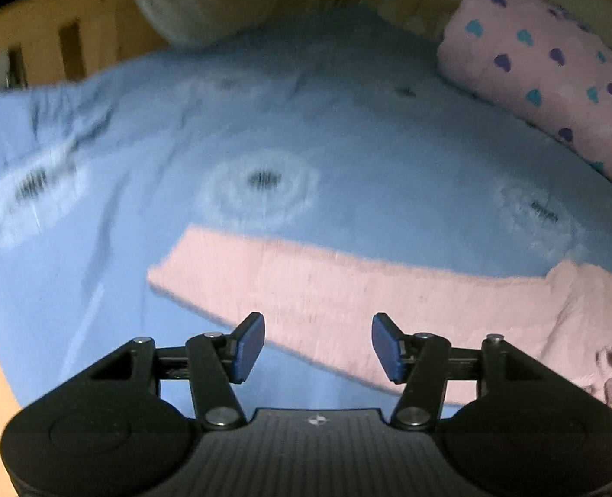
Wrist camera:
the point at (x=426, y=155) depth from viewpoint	43.0 cm.
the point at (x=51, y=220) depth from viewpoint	29.3 cm.
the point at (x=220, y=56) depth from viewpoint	59.4 cm.
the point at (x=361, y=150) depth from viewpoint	41.7 cm.
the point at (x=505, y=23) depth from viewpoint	49.9 cm.
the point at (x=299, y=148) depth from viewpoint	40.2 cm.
